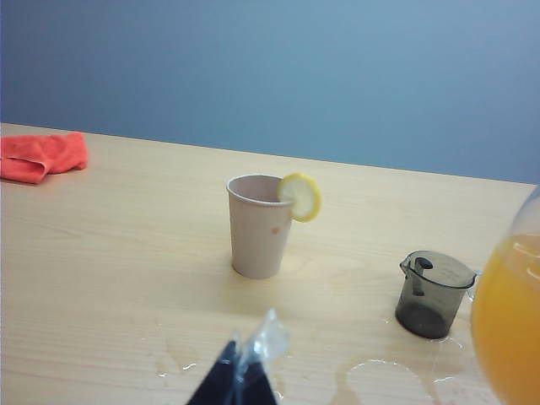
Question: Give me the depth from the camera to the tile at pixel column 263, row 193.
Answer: No tile in view

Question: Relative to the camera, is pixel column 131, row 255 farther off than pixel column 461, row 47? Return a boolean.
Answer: False

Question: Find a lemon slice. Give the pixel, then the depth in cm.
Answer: column 301, row 197, 36.1 centimeters

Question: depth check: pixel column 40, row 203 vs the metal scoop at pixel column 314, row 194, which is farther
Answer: No metal scoop in view

